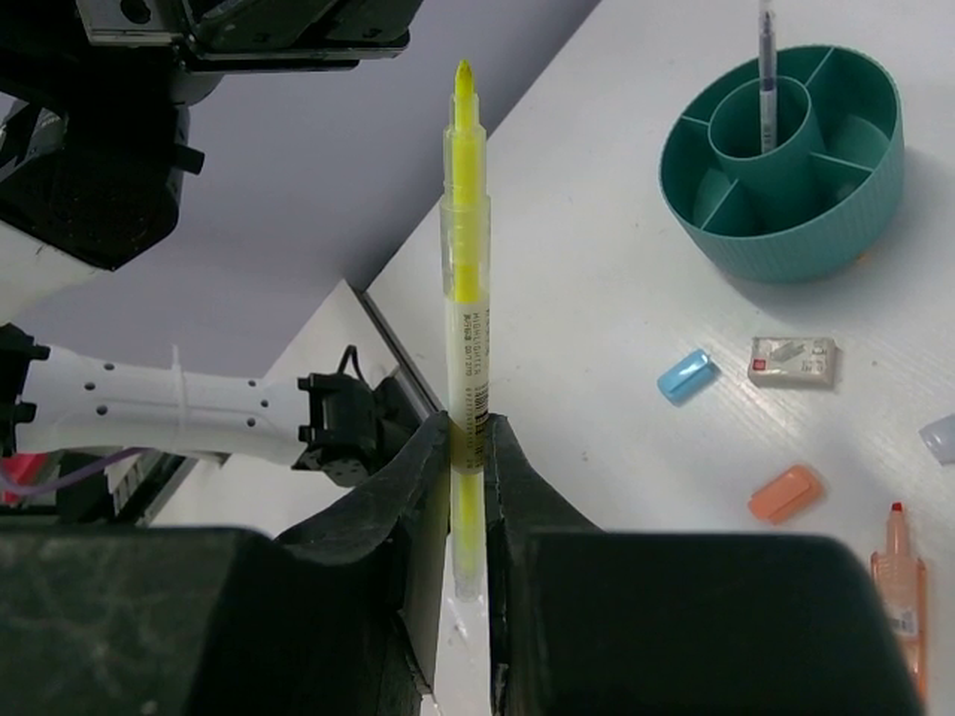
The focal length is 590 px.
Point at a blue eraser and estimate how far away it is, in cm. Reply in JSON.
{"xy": [694, 372], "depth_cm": 45.0}
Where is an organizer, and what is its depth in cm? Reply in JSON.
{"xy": [787, 215], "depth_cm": 41.4}
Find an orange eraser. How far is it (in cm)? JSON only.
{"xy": [797, 488], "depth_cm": 38.1}
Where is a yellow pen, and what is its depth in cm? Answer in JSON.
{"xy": [466, 205], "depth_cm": 10.8}
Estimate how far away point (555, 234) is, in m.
0.60
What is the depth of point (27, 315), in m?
0.63
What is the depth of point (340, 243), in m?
0.76
